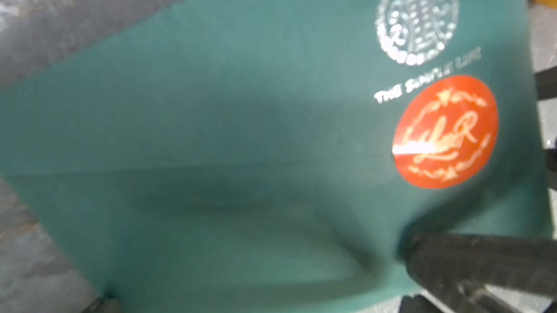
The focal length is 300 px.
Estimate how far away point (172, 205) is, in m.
0.089
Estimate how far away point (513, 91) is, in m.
0.091
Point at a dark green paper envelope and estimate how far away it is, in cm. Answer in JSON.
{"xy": [227, 155], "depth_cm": 8.5}
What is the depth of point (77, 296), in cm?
9.3
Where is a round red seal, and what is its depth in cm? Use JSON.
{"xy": [445, 132], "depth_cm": 9.0}
